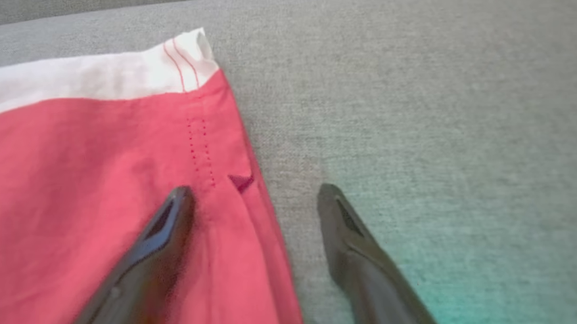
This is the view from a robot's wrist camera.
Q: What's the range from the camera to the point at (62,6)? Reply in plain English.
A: From the lens, the point at (62,6) is about 283 millimetres away.
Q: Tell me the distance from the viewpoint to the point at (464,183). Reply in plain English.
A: In this image, the depth of the point at (464,183) is roughly 106 millimetres.
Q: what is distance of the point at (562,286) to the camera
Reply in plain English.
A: The z-distance from the camera to the point at (562,286) is 89 millimetres.
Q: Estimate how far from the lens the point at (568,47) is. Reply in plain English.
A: Seen from the camera, the point at (568,47) lies at a depth of 144 millimetres.
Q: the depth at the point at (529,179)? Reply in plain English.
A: Looking through the camera, the point at (529,179) is about 105 millimetres away.
